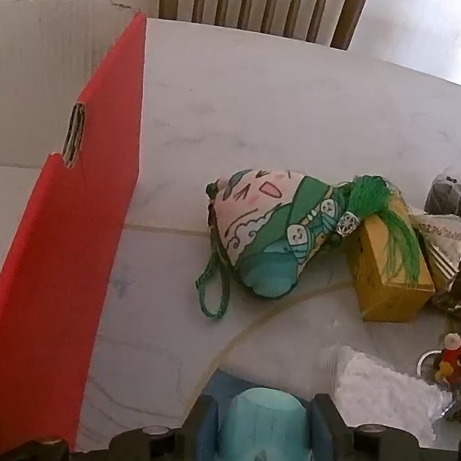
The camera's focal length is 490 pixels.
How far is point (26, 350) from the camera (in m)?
0.112
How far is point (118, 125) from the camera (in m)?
0.198
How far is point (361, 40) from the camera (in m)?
1.078
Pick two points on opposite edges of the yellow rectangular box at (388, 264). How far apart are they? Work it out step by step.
Actual size ≈ 5.7 cm
Endpoints: (376, 215), (402, 321)
Size in the image = √((402 - 376)² + (321 - 215)²) = 109 px
